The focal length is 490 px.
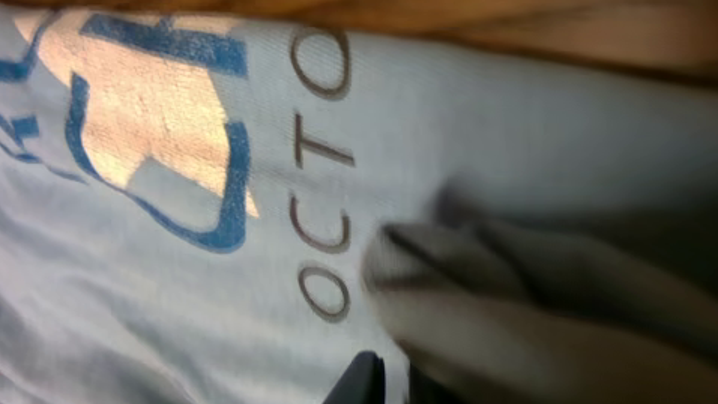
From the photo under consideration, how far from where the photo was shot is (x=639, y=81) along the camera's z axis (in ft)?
0.219

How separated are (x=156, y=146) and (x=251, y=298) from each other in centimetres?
4.5

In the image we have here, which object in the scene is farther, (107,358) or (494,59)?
(107,358)

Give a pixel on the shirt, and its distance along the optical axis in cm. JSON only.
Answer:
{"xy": [144, 245], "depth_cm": 15.3}

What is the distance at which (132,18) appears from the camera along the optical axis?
11.8cm

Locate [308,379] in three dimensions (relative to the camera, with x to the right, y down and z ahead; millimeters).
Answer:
(-13, 46, 129)

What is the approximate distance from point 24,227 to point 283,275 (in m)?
0.131

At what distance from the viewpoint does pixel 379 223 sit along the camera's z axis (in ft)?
0.327

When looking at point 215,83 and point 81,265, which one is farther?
point 81,265

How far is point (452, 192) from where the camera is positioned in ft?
0.292

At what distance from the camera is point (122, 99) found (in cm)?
12.1

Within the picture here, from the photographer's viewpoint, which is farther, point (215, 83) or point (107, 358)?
point (107, 358)

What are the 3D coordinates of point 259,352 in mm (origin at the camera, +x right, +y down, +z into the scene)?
(-28, 42, 139)

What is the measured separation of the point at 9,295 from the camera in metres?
0.247

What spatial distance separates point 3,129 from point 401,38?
0.128m

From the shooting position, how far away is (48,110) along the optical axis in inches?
5.32

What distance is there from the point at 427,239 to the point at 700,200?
4.6 cm

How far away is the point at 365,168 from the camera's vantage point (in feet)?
0.317
